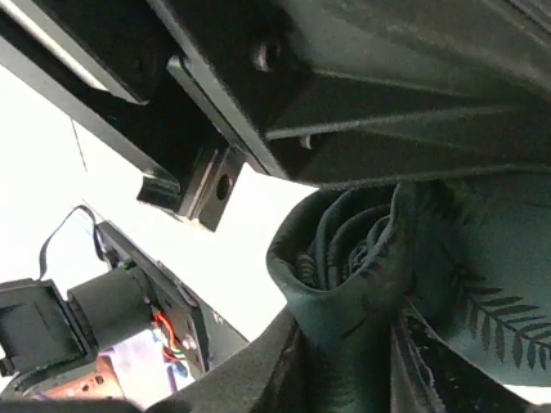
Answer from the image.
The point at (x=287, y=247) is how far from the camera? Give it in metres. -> ~0.136 meters.
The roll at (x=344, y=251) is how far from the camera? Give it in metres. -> ~0.132 meters.
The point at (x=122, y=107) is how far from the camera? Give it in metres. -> ~0.107 meters.
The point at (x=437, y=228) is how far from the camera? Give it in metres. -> ~0.133 meters.
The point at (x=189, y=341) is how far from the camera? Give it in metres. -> ~0.470 meters.
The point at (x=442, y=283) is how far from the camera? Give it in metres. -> ~0.133 meters.
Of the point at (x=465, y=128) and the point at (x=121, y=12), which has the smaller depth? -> The point at (x=121, y=12).
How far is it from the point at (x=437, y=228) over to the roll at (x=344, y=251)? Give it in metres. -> ~0.024 meters.
